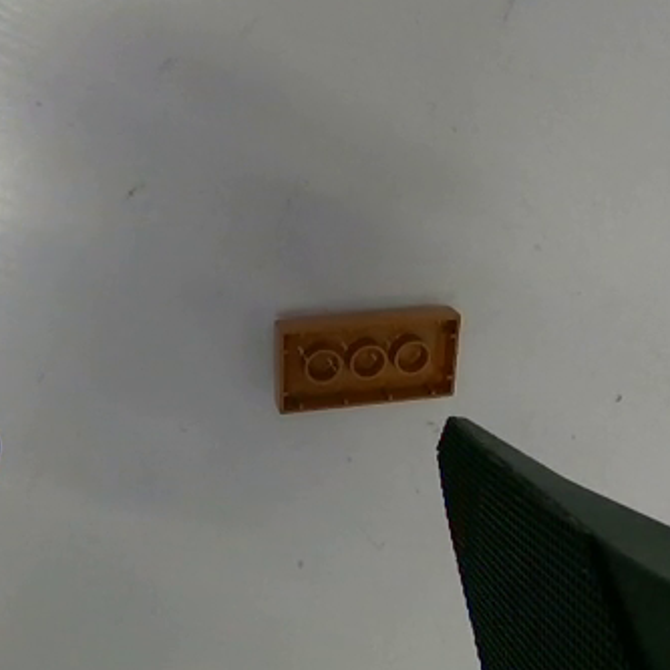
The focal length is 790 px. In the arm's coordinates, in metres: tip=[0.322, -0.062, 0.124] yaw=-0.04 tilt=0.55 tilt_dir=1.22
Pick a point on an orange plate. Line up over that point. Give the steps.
Orange plate: at (361, 357)
Going straight down, the gripper lands at: (165, 262)
Gap right in the picture ~ 0.066 m
Gap up in the picture ~ -0.035 m
Picture right, in the arm's axes = (cos(yaw), sin(yaw)) = (cos(-0.04), sin(-0.04)) = (0.999, -0.040)
Picture up, in the arm's axes = (-sin(yaw), cos(yaw)) = (0.040, 0.999)
Move = gap right * picture right + gap up * picture up = 0.066 * (0.999, -0.040) + (-0.035) * (0.040, 0.999) = (0.065, -0.038) m
Target = tip + move = (0.322, -0.062) + (0.065, -0.038) = (0.387, -0.100) m
Distance to move = sqrt(0.065**2 + (-0.038)**2) = 0.075 m
Lined up to begin with (within 0.02 m)? 0.075 >= 0.02, so no
